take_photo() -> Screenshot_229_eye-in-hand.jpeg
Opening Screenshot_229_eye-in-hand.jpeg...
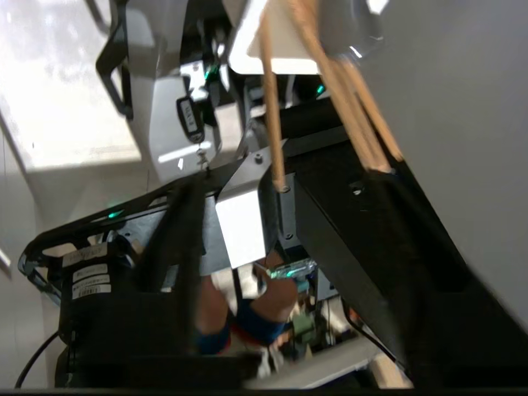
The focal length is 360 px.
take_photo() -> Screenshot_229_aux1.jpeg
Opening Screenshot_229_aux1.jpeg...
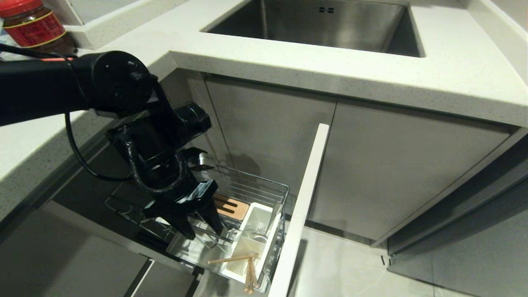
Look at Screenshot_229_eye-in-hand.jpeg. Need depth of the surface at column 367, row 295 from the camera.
By my estimate, the surface at column 367, row 295 is 32.8 cm from the camera.
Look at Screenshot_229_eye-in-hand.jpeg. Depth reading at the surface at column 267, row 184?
The camera sees the surface at column 267, row 184 at a depth of 42.1 cm.
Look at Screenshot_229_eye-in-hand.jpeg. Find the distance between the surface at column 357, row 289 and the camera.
From the lens, the surface at column 357, row 289 is about 34.5 cm away.
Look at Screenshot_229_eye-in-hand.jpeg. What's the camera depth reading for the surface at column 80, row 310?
The camera is separated from the surface at column 80, row 310 by 35.4 cm.
